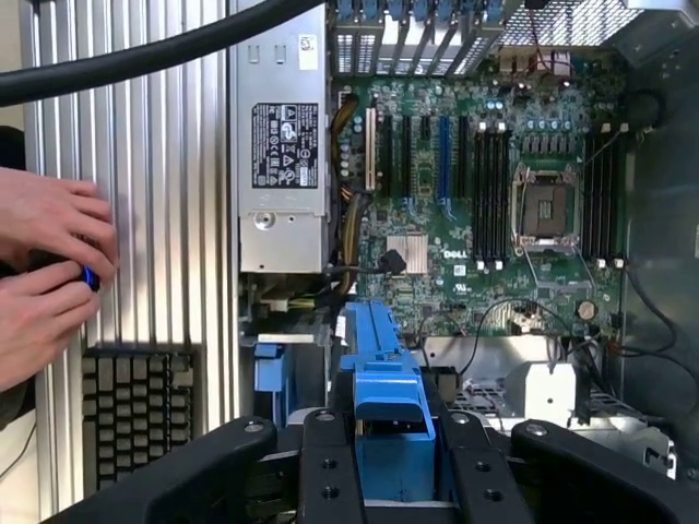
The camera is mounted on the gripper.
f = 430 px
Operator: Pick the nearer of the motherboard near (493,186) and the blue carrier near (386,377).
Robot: the blue carrier
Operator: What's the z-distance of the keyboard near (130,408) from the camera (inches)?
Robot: 18.7 in
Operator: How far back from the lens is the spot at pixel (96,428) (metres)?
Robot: 0.480 m
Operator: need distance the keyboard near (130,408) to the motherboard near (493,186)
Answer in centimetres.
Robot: 47.4 cm
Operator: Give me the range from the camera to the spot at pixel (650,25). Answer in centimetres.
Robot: 36.5 cm
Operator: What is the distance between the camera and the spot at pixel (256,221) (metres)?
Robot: 0.332 m
